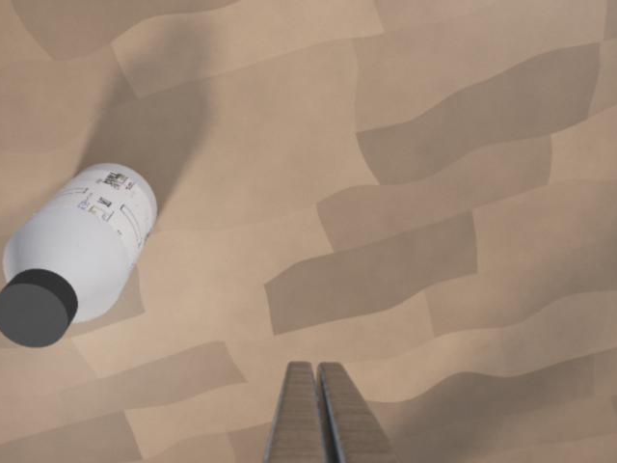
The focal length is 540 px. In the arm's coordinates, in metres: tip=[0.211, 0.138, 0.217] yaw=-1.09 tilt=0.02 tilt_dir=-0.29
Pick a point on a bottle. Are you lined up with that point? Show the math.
Bottle: pixel (73, 255)
Spot straight below the gripper: (277, 124)
Error right in the image: about -0.090 m
Error up in the image: about -0.038 m
Image right, in the arm's axes = (cos(yaw), sin(yaw)) = (cos(-1.09), sin(-1.09)) = (0.462, -0.887)
Image up, in the arm's axes = (-sin(yaw), cos(yaw)) = (0.887, 0.462)
Move = error right * image right + error up * image up = -0.090 * (0.462, -0.887) + (-0.038) * (0.887, 0.462) = (-0.075, 0.062) m
New position = tip + move = (0.211, 0.138) + (-0.075, 0.062) = (0.136, 0.200) m
Length of the move = sqrt((-0.075)^2 + 0.062^2) = 0.097 m
Lined up (within 0.02 m)? 0.097 >= 0.02, so no
